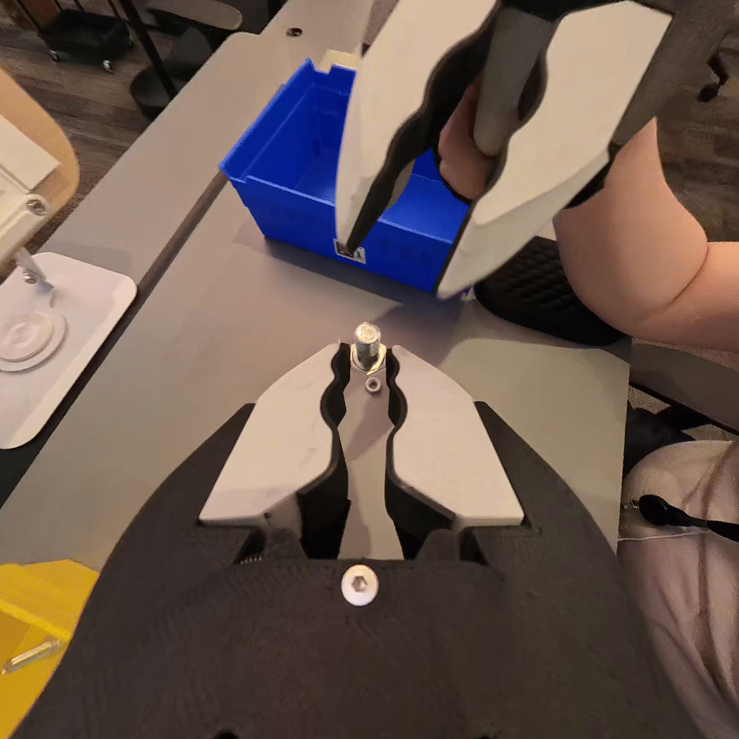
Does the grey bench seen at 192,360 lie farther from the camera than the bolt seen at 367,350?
yes
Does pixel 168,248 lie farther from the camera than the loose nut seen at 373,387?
yes
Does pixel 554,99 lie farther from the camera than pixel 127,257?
no
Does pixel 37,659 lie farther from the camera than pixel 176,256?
no
